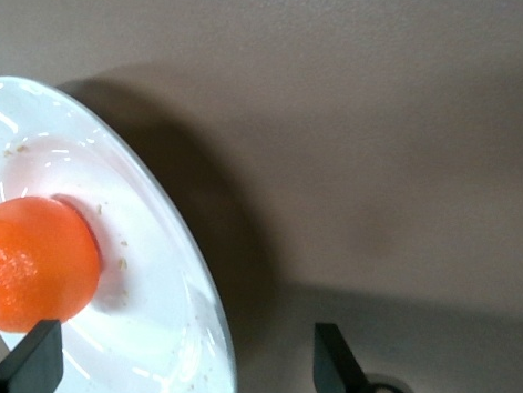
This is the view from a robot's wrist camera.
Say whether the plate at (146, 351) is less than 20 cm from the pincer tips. yes
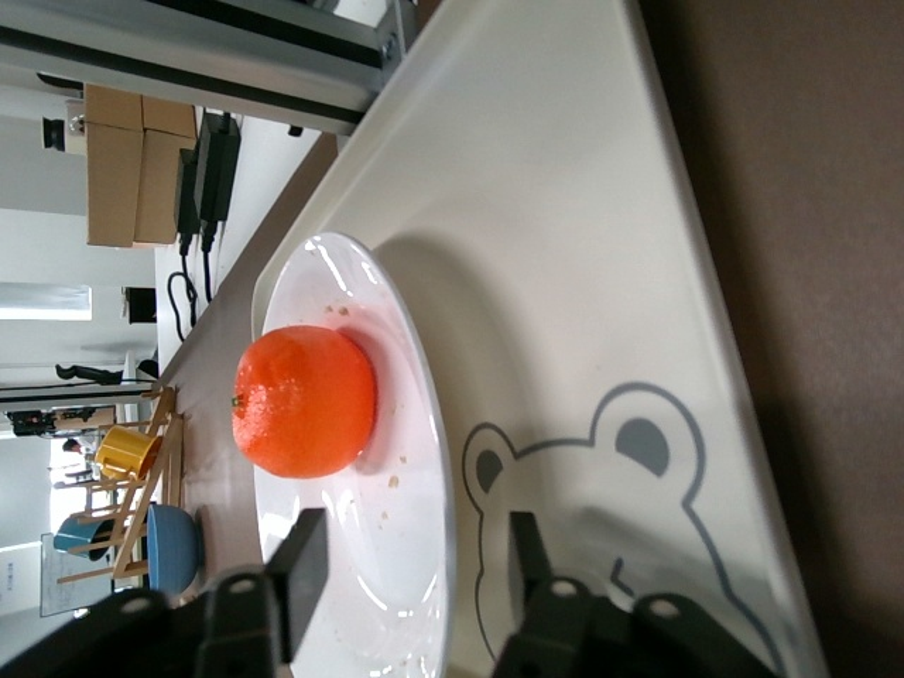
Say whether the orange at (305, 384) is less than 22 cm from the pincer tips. yes
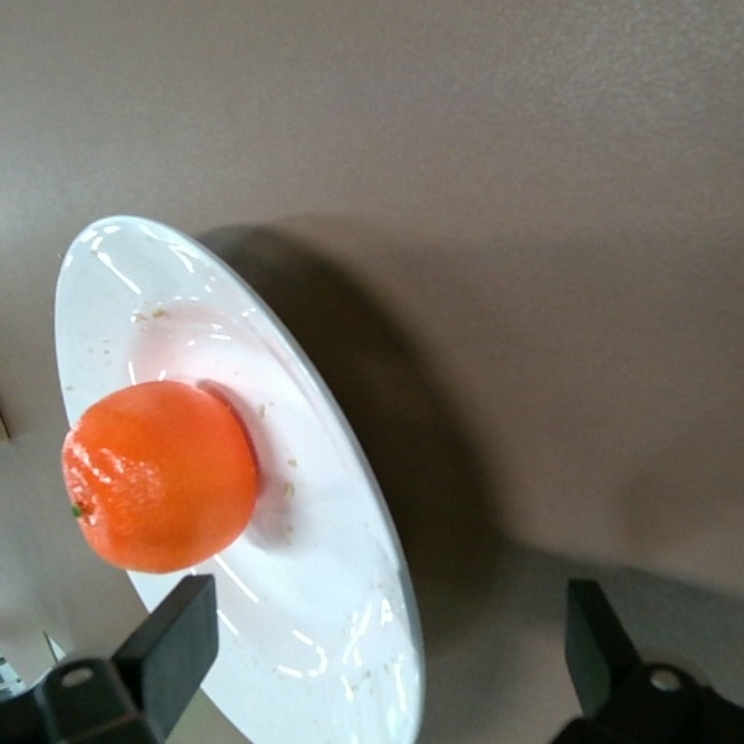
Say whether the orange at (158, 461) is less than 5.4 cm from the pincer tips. no
